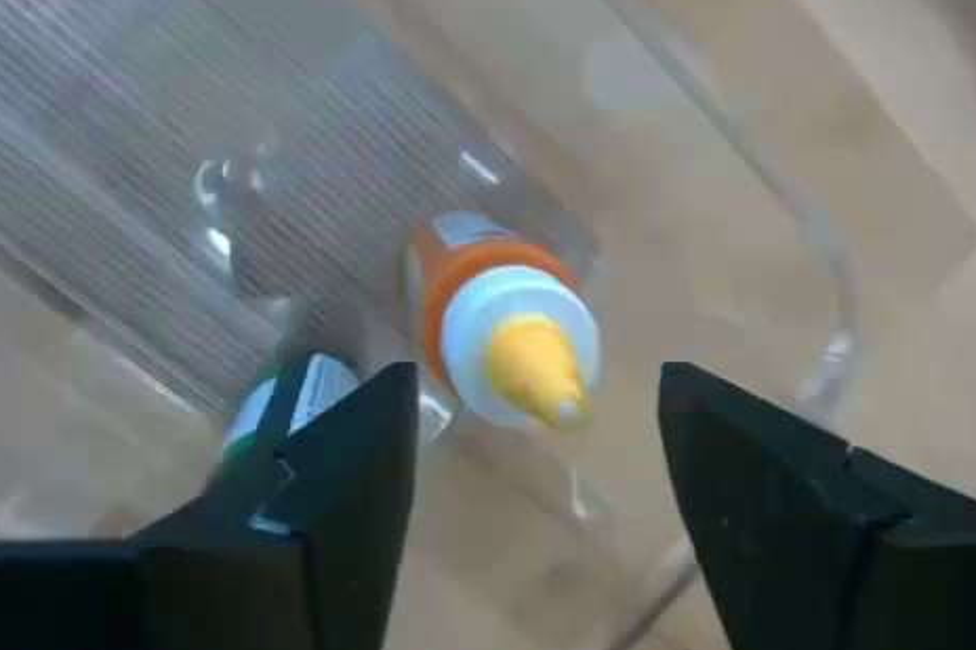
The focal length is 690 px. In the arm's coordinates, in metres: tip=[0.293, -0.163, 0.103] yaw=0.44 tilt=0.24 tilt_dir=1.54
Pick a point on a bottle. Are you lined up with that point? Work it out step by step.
Bottle: at (503, 320)
Where the gripper would land: (528, 363)
Offset right in the image ≈ -0.004 m
Offset up in the image ≈ 0.008 m
Image right, in the arm's axes = (cos(yaw), sin(yaw)) = (cos(0.44), sin(0.44)) = (0.905, 0.426)
Image up, in the arm's axes = (-sin(yaw), cos(yaw)) = (-0.426, 0.905)
Move = offset right × image right + offset up × image up = -0.004 × (0.905, 0.426) + 0.008 × (-0.426, 0.905) = (-0.007, 0.006) m
New position = tip + move = (0.293, -0.163) + (-0.007, 0.006) = (0.286, -0.157) m
Distance to move = √((-0.007)² + 0.006²) = 0.009 m
Lined up (within 0.02 m)? 0.009 < 0.02, so yes
